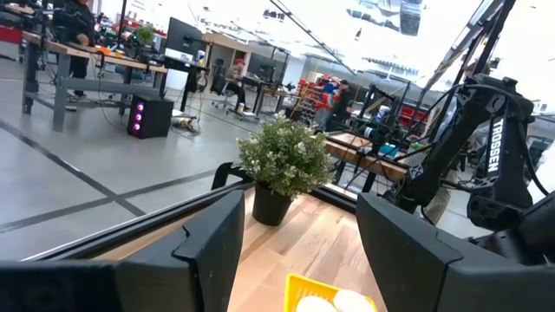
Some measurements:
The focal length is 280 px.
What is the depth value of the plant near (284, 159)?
about 50.1 cm

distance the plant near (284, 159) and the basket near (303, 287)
about 22.5 cm

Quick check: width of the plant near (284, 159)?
about 15.3 cm

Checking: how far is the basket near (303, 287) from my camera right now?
about 33.9 cm

